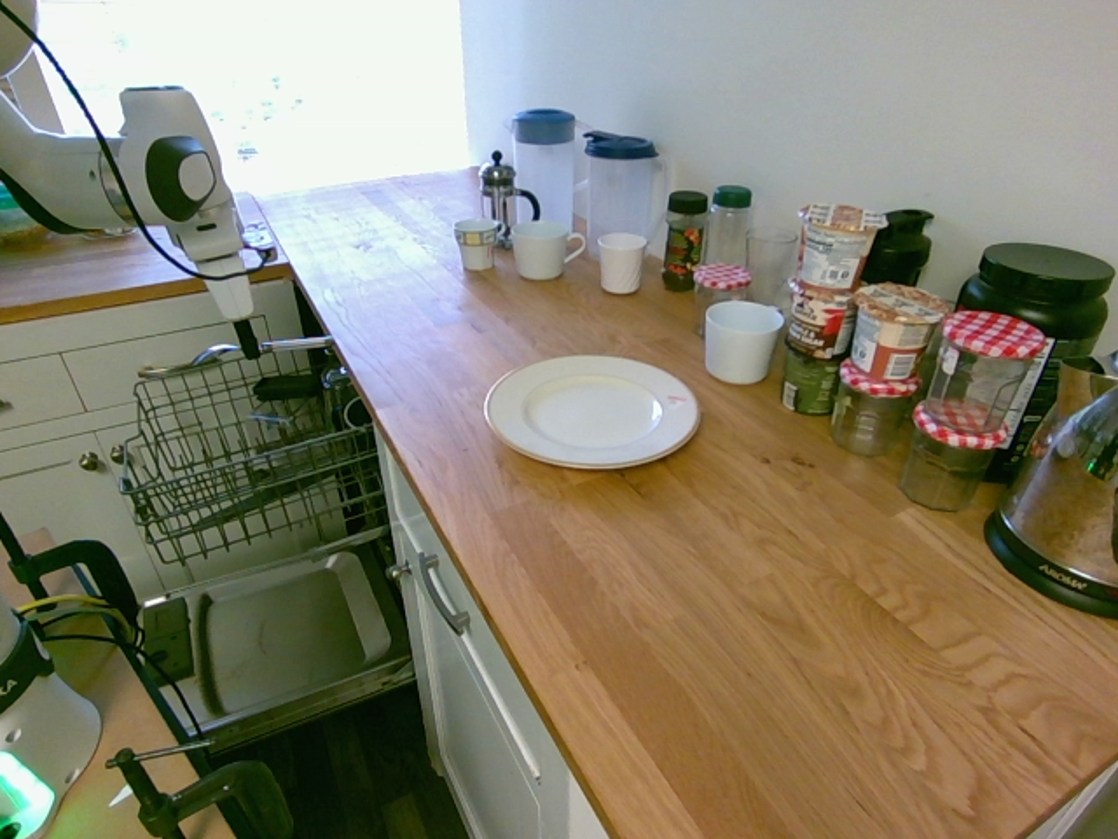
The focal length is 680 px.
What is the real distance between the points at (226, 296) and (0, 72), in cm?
31.1
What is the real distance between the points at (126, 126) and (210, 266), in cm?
16.2
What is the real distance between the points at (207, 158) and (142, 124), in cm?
6.9
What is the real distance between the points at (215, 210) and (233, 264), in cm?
7.2
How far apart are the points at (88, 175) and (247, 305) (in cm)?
20.4
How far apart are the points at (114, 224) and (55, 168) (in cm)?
7.0
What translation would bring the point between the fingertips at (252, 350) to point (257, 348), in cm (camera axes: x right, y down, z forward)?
1.1, -0.2, -0.8
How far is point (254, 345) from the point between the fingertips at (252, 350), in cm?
1.8
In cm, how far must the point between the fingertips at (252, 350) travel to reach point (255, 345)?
1.8
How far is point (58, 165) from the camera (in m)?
0.693
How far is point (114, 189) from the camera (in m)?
0.699
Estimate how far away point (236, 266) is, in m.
0.816
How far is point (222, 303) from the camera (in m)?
0.823
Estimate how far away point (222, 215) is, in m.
0.826
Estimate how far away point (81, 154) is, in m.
0.694
